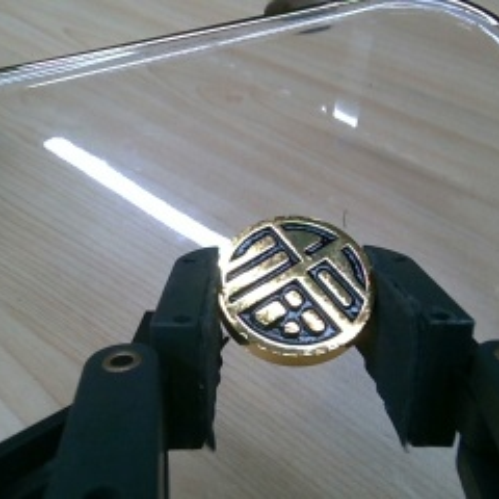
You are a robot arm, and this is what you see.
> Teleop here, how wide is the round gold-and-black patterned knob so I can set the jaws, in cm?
3
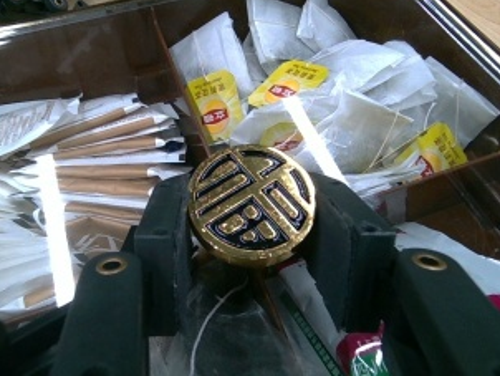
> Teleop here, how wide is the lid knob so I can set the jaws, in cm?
3
